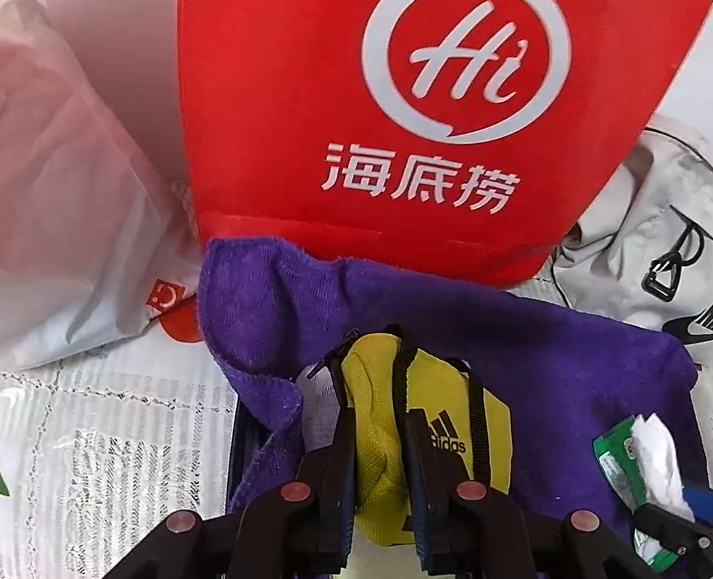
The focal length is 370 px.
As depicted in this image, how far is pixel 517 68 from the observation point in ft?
0.400

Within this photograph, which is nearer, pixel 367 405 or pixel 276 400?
pixel 367 405

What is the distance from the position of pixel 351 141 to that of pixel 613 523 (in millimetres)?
271

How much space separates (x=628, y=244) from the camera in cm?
21.6

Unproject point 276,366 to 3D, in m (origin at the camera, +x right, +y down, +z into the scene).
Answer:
(-0.037, 0.034, 0.164)

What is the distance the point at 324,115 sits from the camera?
0.464 feet

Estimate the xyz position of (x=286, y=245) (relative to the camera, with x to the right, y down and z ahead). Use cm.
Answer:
(-3.5, -2.2, 18.4)

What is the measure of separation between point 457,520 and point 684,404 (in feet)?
0.933

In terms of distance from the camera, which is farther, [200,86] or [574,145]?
[574,145]

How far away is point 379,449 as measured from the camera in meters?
0.099

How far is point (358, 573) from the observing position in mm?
112

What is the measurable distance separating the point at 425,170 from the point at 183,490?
0.629 ft

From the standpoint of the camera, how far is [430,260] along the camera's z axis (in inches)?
8.49

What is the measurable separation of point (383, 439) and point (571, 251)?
24.4cm

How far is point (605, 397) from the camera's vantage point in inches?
8.73

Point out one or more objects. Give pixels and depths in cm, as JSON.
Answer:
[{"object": "purple towel", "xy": [556, 377], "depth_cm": 22.2}, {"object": "yellow pouch", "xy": [381, 450], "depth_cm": 9.8}]

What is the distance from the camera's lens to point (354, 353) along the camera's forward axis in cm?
12.5

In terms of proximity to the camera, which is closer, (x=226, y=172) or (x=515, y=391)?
(x=226, y=172)
